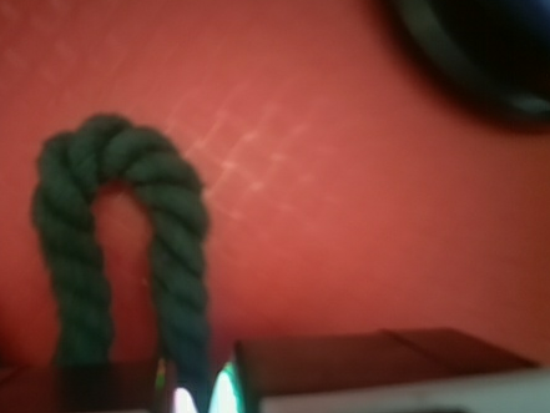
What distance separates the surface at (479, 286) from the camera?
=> 4.7 inches
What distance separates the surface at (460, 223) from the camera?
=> 4.7 inches
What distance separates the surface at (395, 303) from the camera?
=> 4.4 inches
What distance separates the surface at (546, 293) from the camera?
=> 4.9 inches
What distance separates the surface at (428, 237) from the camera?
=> 4.6 inches
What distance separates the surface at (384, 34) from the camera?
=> 4.5 inches
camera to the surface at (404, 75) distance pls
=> 4.6 inches
